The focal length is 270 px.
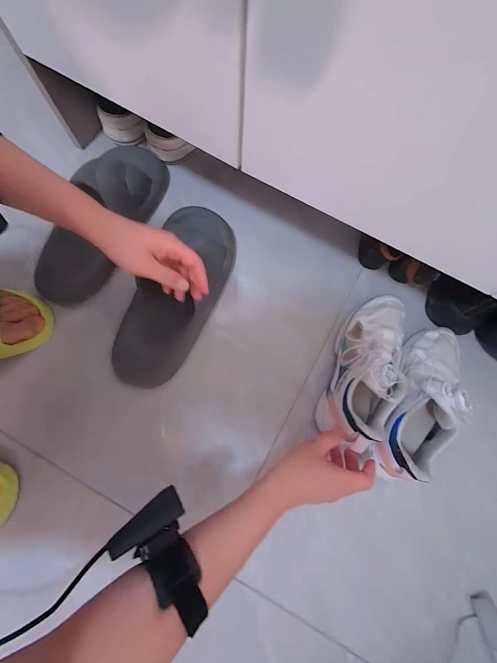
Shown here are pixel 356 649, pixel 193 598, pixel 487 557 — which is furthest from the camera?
pixel 487 557

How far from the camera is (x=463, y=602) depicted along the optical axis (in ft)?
1.22

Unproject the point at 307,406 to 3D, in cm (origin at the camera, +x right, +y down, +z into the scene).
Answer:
(9.3, 12.0, 43.6)

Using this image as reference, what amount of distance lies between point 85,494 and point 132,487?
0.239 feet

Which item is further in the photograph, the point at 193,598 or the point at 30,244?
the point at 30,244

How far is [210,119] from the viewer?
31.2 centimetres

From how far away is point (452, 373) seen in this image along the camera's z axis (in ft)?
1.29

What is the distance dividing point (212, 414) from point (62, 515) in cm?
24.4

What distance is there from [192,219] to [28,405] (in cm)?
38.7

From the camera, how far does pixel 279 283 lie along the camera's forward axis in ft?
1.63

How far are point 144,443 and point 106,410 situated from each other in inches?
3.05

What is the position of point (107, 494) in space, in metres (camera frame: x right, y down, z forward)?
(-0.202, 0.232, 0.391)

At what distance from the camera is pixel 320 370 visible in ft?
1.46

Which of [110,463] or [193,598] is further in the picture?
[110,463]

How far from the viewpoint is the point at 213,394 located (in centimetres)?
45.3

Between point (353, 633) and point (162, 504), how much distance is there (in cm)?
33.1

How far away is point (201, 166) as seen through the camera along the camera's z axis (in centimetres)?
50.2

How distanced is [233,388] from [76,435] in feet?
0.80

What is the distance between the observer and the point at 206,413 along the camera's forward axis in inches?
17.50

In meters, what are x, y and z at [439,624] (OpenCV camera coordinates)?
(0.254, 0.389, 0.364)

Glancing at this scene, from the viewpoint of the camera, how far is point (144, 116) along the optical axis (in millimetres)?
352

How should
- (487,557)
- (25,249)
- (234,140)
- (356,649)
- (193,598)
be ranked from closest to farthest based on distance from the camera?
(193,598)
(234,140)
(356,649)
(487,557)
(25,249)
